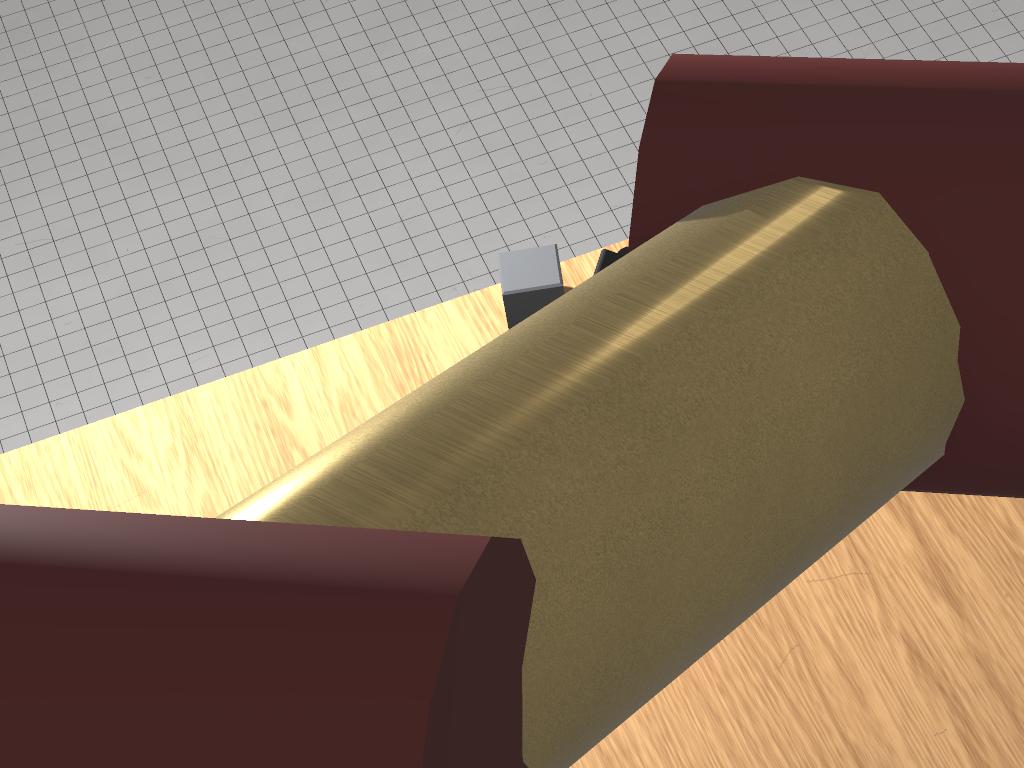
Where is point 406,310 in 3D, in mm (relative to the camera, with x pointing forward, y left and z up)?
(2133, 80, 55)

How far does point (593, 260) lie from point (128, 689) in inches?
29.77

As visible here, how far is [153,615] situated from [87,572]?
16 mm

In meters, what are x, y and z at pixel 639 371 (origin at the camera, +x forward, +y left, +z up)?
(0.573, -0.026, 0.003)

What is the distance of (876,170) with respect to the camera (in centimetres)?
64.1

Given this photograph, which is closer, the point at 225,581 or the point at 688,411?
the point at 225,581

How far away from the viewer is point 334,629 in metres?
0.471

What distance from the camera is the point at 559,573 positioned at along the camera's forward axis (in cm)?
53.5

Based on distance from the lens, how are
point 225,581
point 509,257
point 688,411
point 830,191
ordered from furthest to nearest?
point 509,257 → point 830,191 → point 688,411 → point 225,581

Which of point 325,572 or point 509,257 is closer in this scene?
point 325,572

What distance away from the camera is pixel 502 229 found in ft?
7.153

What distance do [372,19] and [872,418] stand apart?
1.807m

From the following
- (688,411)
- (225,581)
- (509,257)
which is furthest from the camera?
(509,257)

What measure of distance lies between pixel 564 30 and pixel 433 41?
0.110 m

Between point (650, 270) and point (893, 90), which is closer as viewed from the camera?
point (650, 270)

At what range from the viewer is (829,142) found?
647 mm

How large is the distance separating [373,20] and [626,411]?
1845 millimetres

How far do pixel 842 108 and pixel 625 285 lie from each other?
0.282ft

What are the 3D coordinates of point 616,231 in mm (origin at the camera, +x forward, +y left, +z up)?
(2162, -80, 117)

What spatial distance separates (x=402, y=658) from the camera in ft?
1.524

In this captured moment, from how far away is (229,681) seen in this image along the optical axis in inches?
18.35

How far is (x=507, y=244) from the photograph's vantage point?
2.168m

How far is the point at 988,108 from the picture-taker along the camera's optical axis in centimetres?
64.8
